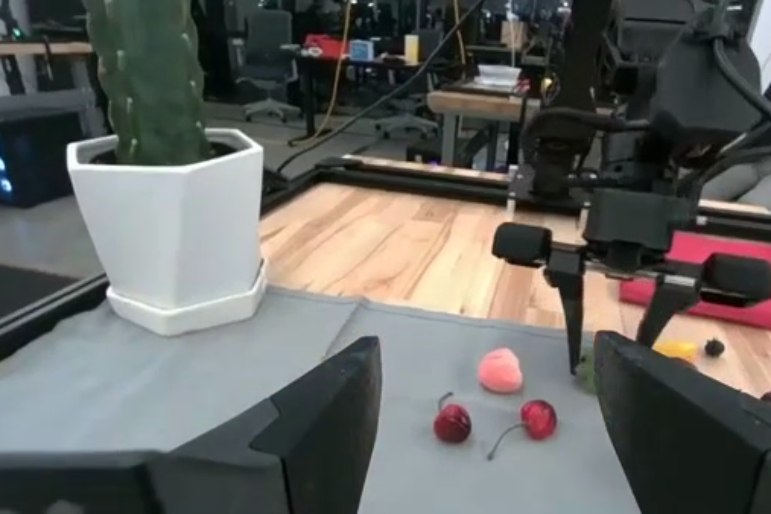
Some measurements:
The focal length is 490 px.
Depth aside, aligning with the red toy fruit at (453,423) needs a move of zero centimetres to the left and fourteen centimetres down.
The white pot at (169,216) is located thirty-two centimetres from the end effector's fingertips.
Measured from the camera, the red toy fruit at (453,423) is thirty-one centimetres away.
